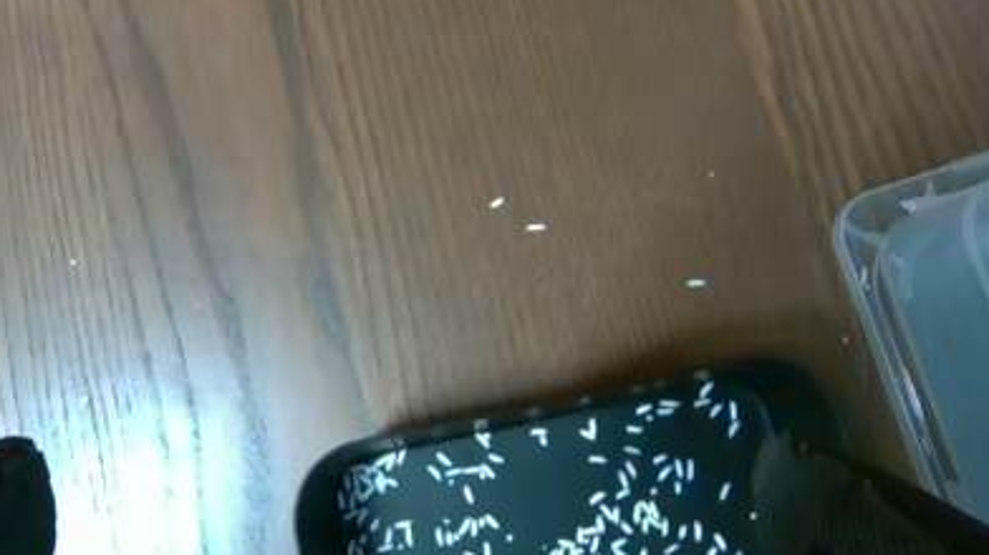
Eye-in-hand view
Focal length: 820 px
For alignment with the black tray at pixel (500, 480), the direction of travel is right.
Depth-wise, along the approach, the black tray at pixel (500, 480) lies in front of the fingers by 16.0 cm.
